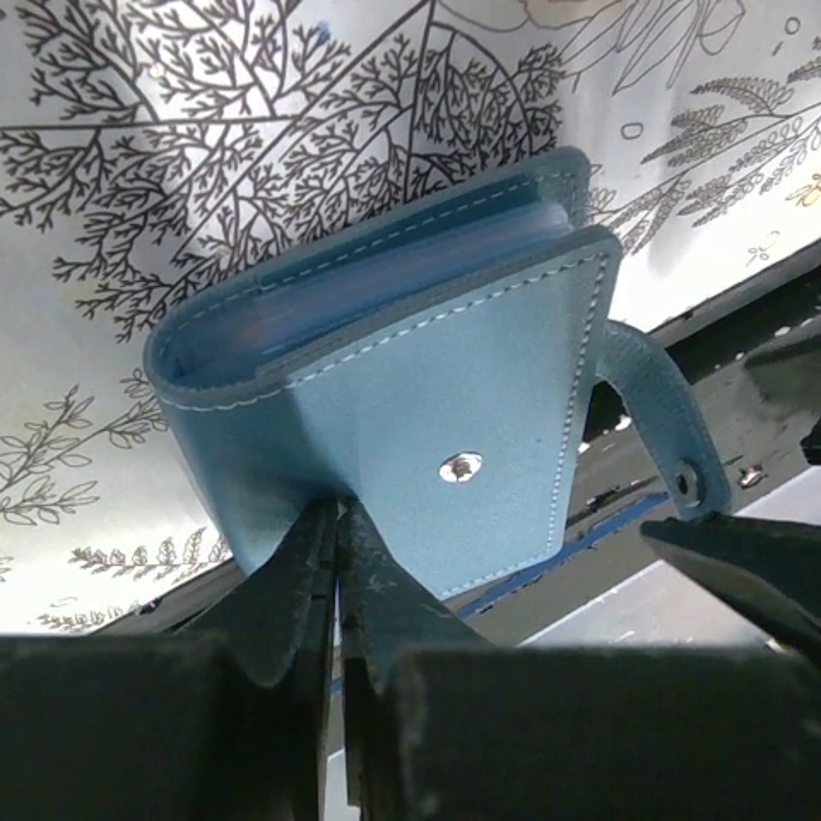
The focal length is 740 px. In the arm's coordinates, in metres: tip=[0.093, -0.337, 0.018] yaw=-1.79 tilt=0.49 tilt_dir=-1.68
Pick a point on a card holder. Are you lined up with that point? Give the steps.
Card holder: at (375, 375)
Where the gripper would land: (312, 474)
Gap right in the image: about 0.002 m
Gap up in the image: about 0.046 m
Image right, in the arm's axes = (cos(yaw), sin(yaw)) = (cos(-1.79), sin(-1.79)) = (-0.217, -0.976)
Image up, in the arm's axes = (-sin(yaw), cos(yaw)) = (0.976, -0.217)
Move = gap right * image right + gap up * image up = 0.002 * (-0.217, -0.976) + 0.046 * (0.976, -0.217) = (0.044, -0.012) m
Goal = tip + move = (0.093, -0.337) + (0.044, -0.012) = (0.137, -0.349) m
Length of the move = sqrt(0.044^2 + (-0.012)^2) = 0.046 m
Lined up (within 0.02 m)? 0.046 >= 0.02, so no
